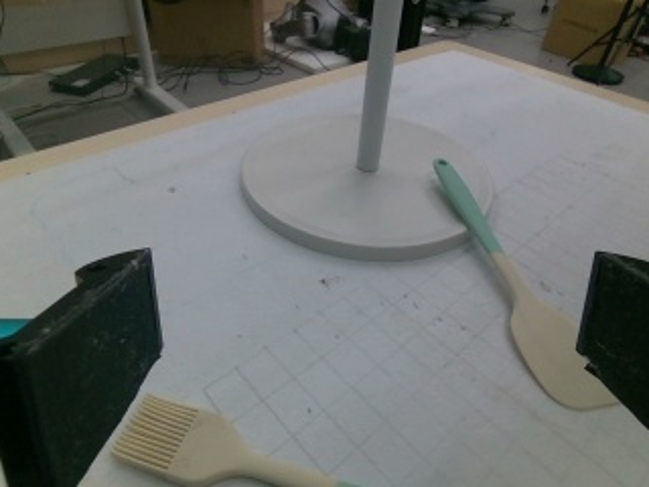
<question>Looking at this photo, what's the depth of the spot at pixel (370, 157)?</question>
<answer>354 mm</answer>
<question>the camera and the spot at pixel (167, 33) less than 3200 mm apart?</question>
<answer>Yes</answer>
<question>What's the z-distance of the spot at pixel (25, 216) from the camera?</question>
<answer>315 mm</answer>
